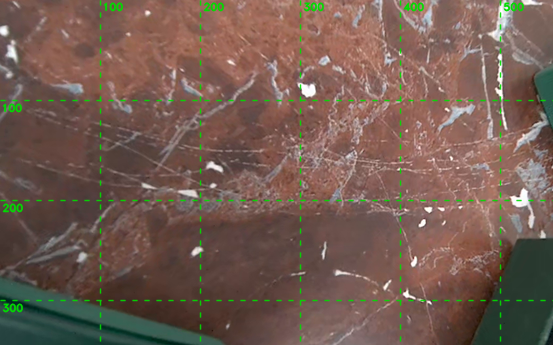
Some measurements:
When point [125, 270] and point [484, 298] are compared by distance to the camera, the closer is point [125, 270].
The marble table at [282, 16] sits 16.3 cm from the camera.
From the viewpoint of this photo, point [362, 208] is 16.1 cm away.
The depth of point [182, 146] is 14.8 cm.
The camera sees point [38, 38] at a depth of 14.3 cm.
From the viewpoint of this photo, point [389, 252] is 16.2 cm away.
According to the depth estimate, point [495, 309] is 16.2 cm from the camera.
